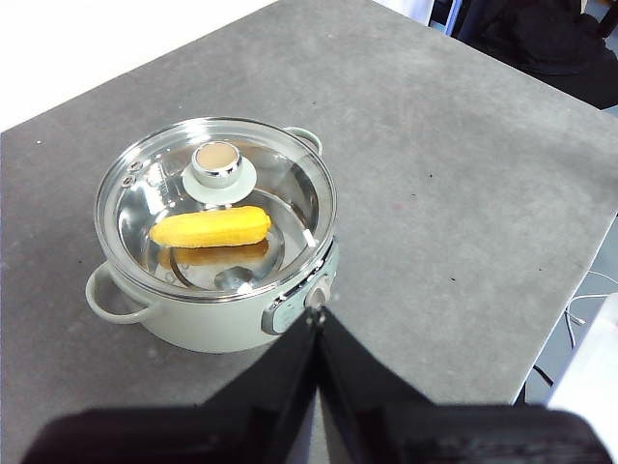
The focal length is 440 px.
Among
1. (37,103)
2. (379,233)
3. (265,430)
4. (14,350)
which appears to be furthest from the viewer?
(37,103)

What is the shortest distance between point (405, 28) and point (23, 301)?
0.850m

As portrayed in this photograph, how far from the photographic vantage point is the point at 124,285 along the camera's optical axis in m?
0.408

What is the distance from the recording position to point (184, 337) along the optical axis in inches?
17.43

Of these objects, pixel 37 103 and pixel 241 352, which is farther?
pixel 37 103

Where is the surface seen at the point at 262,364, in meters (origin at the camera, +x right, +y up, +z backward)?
(-0.011, -0.028, -0.094)

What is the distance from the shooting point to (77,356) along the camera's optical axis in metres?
0.483

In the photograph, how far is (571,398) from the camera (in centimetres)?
51.5

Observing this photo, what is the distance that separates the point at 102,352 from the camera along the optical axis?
487mm

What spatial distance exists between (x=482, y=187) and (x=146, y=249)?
0.490m

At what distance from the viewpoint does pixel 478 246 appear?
1.988ft

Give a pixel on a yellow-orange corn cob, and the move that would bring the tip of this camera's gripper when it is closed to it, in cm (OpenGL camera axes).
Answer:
[210,227], offset (-11.4, 3.2, -34.5)

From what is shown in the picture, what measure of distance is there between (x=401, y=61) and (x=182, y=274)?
611 mm

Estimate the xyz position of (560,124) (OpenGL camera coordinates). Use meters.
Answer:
(0.430, 0.191, -0.775)

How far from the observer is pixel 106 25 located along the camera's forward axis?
0.709 m

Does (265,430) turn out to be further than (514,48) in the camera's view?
No

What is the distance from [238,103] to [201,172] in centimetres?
39.1

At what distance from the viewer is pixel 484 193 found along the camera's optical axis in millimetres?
666
